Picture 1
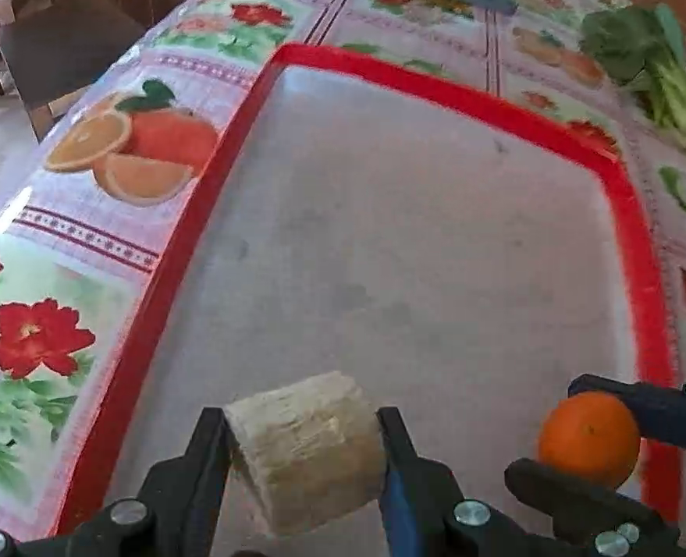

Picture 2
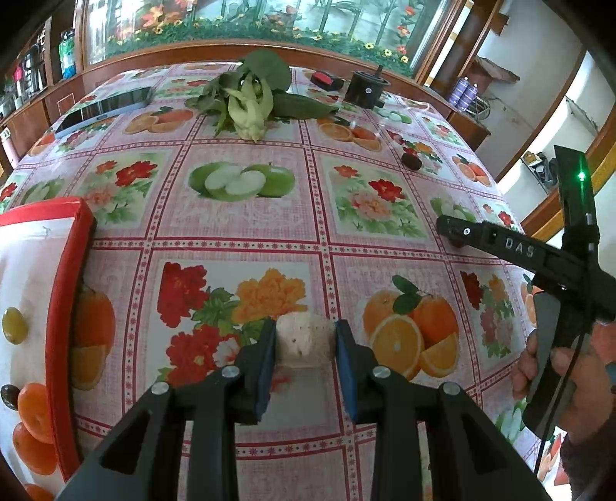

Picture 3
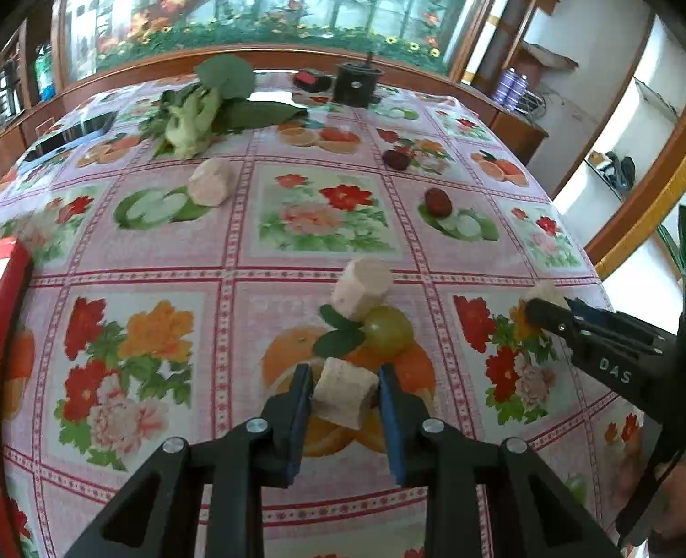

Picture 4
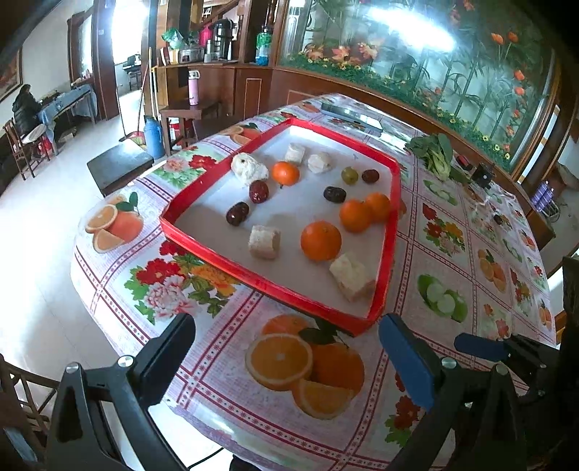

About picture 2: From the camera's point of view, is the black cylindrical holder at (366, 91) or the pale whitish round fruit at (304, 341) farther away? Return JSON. {"value": "black cylindrical holder"}
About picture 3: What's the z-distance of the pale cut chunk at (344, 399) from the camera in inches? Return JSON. {"value_in": 4.2}
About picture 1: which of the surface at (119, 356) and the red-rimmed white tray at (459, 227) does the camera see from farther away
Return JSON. {"value": "red-rimmed white tray at (459, 227)"}
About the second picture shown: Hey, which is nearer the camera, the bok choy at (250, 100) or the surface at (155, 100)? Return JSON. {"value": "bok choy at (250, 100)"}
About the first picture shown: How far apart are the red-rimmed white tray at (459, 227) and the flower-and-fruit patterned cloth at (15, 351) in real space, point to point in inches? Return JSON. {"value_in": 7.8}
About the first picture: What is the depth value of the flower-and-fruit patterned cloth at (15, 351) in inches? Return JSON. {"value_in": 5.8}
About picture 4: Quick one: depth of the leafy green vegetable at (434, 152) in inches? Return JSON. {"value_in": 15.3}
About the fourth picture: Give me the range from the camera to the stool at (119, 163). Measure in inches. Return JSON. {"value_in": 27.2}
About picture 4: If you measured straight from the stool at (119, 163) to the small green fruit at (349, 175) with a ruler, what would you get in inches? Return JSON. {"value_in": 36.4}
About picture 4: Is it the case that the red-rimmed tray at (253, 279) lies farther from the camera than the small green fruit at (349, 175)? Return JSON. {"value": false}
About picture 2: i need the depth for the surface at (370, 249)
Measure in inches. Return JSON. {"value_in": 6.9}
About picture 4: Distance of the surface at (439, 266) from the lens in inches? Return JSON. {"value_in": 9.2}
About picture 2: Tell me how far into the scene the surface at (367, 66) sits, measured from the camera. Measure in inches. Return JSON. {"value_in": 32.6}
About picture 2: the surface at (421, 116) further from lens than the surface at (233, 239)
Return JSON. {"value": true}
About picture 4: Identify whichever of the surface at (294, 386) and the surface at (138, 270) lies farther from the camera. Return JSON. {"value": "surface at (138, 270)"}
